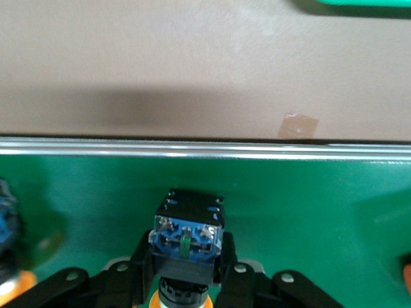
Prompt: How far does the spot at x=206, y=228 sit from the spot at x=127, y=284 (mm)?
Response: 44 mm

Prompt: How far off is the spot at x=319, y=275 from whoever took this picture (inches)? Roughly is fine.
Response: 7 in

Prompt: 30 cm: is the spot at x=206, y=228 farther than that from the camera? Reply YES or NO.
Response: NO

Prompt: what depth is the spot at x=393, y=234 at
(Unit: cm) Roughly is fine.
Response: 17 cm

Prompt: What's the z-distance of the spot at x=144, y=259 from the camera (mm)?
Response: 129 mm

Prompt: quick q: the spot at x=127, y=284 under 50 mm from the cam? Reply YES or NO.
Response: NO

